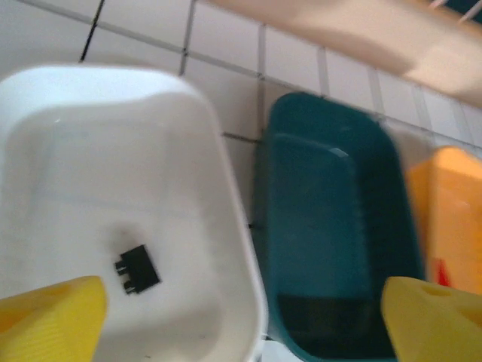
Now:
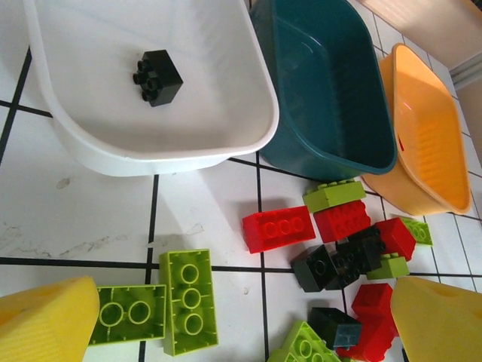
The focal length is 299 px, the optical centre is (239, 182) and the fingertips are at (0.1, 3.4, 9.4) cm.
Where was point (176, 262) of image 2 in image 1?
out of view
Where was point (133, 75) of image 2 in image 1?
[115, 263]
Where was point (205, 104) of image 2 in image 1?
[198, 274]
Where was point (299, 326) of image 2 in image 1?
out of view
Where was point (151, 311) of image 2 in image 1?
out of view
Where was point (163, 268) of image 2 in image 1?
out of view
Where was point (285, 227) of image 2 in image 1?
out of view
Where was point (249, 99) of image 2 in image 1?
[238, 285]
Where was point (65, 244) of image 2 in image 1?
out of view
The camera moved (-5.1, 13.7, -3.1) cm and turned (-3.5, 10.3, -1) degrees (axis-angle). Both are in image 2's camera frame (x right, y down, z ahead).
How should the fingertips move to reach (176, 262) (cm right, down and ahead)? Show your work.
Same point in image 1: out of view, so can't triangulate
Depth ≈ 20.5 cm
Right of the camera = (x - centre x) × depth / focal length = (176 - 239) × 20.5 / 299 = -4.3 cm
Down from the camera = (y - centre y) × depth / focal length = (262 - 182) × 20.5 / 299 = 5.5 cm
From the fingertips = (right, down, depth) - fingertips = (-4.3, 5.5, 20.5) - (0.1, 3.4, 9.4) = (-4.4, 2.1, 11.1) cm
Would closing now pinch that exact spot? no
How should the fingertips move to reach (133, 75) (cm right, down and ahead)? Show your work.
Same point in image 1: (115, 263)
Lens distortion: small
Without the rotation = (115, 263) rotated by (3.5, -10.3, 1) degrees = (47, 248)
Disparity in y = 248 - 75 = 173 px
Pixels from centre = 248 - 182 = 66 px
Depth = (focal length × move down - pixels from centre × move ahead) / disparity = (299 × 13.7 - 66 × (-3.1)) / 173 = (4096.3 - (-204.6)) / 173 = 4300.9 / 173 = 24.9 cm
Right of the camera = (x - centre x) × depth / focal length = (133 - 239) × 24.9 / 299 = -8.8 cm
Down from the camera = (y - centre y) × depth / focal length = (75 - 182) × 24.9 / 299 = -8.9 cm
From the fingertips = (right, down, depth) - fingertips = (-8.8, -8.9, 24.9) - (0.1, 3.4, 9.4) = (-8.9, -12.3, 15.5) cm
Would closing now pinch that exact spot? no
